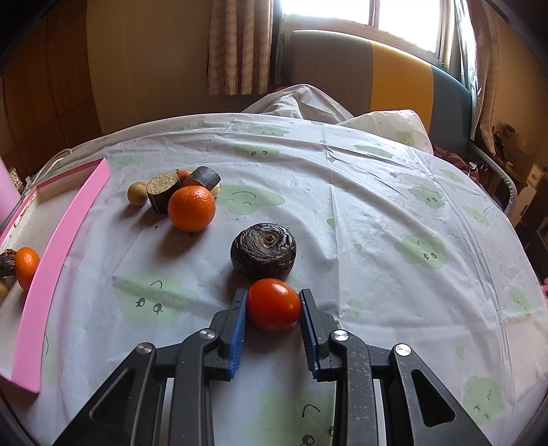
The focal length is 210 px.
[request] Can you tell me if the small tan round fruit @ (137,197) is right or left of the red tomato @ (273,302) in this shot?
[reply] Left
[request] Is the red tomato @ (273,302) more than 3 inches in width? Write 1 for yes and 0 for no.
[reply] 0
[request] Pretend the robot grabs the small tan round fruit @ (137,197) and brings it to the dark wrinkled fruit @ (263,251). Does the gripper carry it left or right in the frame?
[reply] Right
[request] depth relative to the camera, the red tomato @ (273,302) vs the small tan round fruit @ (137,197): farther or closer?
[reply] Closer
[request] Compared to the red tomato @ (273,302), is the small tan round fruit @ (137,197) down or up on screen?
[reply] Up
